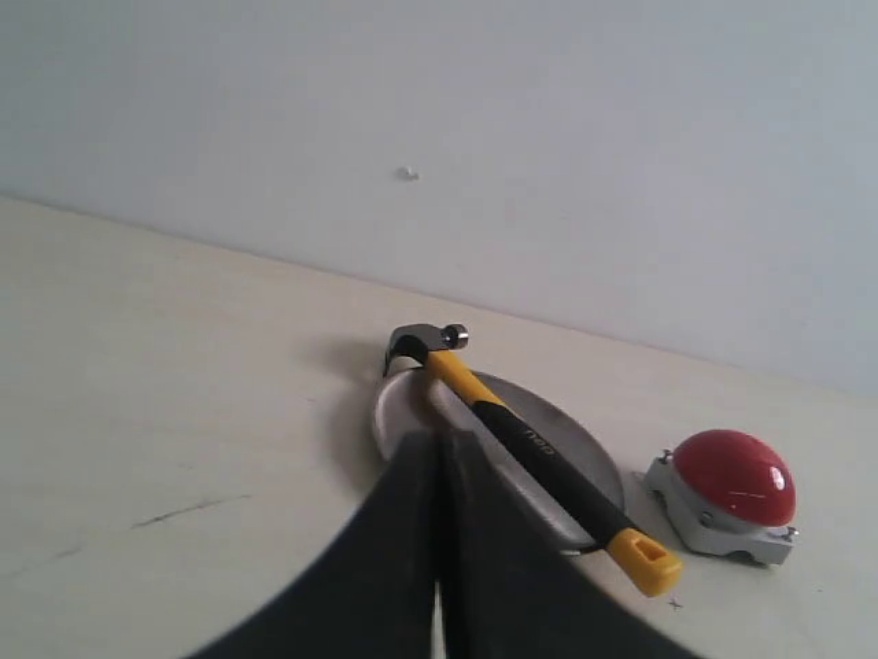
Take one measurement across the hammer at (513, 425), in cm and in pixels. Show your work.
Real span ≈ 28.2 cm
Endpoints: (398, 328), (681, 568)
Apparent span = √((681 - 398)² + (568 - 328)²) = 371 px
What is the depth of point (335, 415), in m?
0.49
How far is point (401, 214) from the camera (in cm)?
67.5
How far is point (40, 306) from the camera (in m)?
0.49
